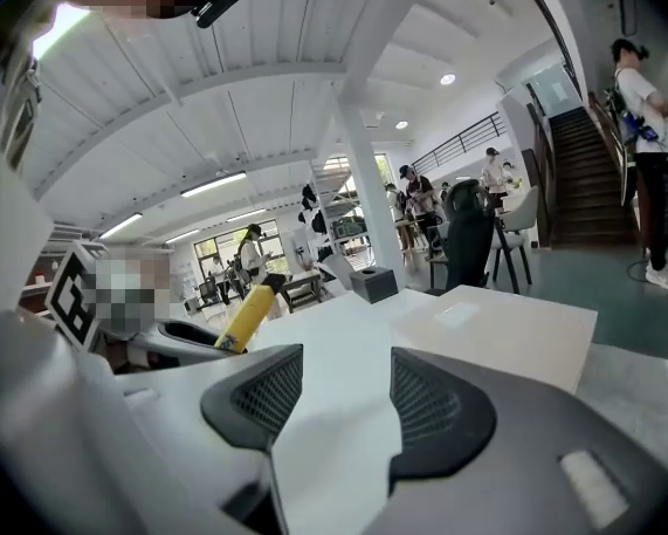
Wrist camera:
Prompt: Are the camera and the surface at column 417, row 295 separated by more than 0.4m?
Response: yes

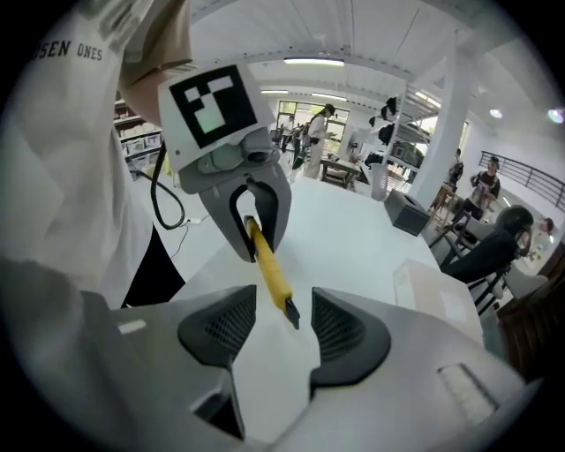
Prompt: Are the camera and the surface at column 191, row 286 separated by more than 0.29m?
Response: no

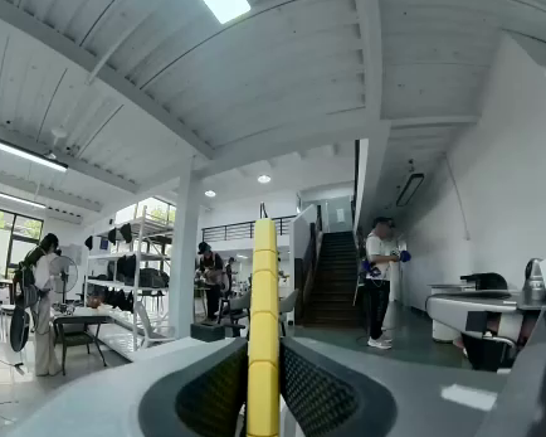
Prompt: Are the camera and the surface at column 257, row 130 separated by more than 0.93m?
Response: yes

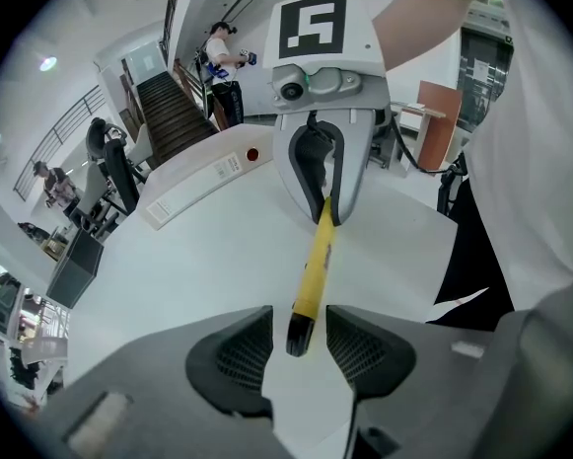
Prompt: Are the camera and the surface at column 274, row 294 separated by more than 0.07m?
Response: yes

